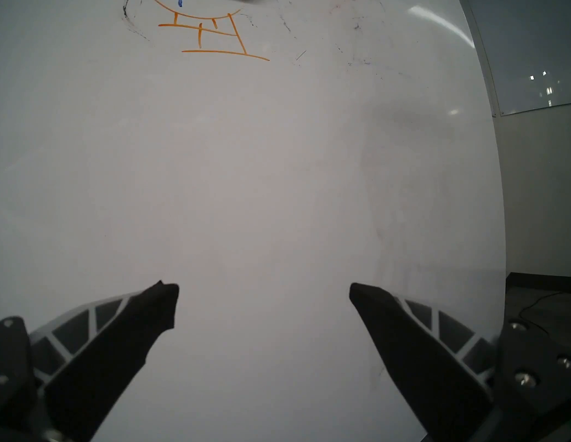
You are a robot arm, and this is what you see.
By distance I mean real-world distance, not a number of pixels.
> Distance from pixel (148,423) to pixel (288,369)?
approx 16.5 cm
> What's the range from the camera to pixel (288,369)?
Its depth is about 31.4 cm.
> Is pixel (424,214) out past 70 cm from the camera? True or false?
false
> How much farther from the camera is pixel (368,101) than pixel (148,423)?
Just about 19.6 cm.
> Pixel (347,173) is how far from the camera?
The camera is 38.2 cm from pixel (347,173).
